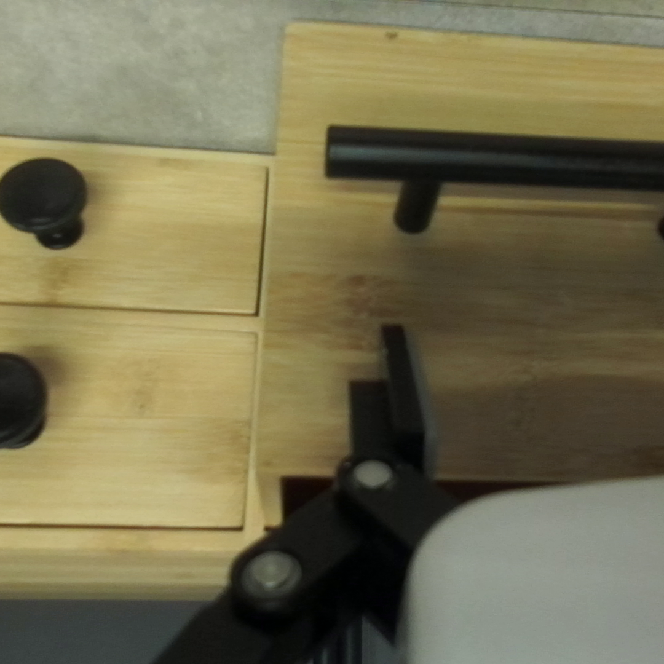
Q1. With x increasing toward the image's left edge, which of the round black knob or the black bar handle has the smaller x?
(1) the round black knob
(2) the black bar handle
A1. (2) the black bar handle

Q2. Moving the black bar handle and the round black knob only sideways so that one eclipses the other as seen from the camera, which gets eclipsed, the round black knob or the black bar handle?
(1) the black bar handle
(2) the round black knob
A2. (2) the round black knob

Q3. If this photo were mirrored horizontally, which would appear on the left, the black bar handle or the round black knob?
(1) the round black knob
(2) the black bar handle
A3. (2) the black bar handle

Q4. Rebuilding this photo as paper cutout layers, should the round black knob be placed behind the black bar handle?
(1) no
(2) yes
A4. (2) yes

